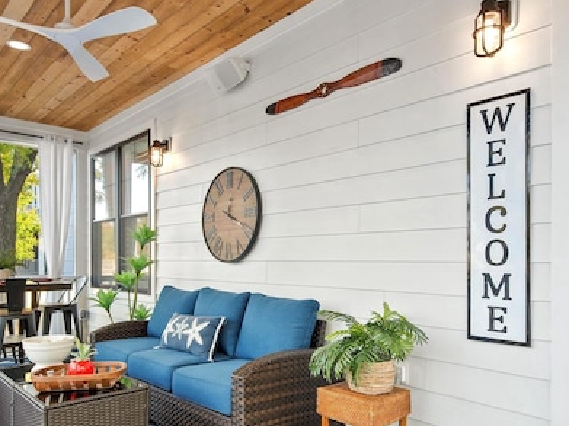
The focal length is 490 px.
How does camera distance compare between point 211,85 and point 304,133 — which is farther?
point 211,85

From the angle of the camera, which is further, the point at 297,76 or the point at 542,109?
the point at 297,76

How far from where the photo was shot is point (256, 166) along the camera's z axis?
3.93 metres

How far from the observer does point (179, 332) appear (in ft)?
11.2

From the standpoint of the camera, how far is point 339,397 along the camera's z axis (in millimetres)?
2420

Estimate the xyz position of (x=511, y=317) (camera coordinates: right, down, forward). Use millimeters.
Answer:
(1081, 501, 2295)

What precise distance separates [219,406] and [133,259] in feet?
8.85

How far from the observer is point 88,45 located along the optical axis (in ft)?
13.5

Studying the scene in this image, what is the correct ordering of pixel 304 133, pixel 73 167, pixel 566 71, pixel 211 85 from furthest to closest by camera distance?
pixel 73 167, pixel 211 85, pixel 304 133, pixel 566 71

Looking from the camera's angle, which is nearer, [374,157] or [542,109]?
[542,109]

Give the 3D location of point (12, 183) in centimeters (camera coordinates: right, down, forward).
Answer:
(-354, -36, 651)

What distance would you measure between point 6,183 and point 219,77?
390 cm

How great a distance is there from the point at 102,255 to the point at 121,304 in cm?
99

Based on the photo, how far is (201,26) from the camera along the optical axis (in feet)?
12.5

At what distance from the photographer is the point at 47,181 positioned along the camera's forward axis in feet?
21.0

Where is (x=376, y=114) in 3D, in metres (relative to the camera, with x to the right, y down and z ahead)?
(0.56, -0.59, 3.02)

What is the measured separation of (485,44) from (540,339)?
1423 mm

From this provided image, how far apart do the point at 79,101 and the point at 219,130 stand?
2.07 metres

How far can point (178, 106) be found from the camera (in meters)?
5.00

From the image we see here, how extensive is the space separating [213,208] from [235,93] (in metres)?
0.99

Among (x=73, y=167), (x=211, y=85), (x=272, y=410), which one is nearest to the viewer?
(x=272, y=410)

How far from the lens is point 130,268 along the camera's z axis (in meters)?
5.77

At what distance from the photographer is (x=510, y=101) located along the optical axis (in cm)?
239
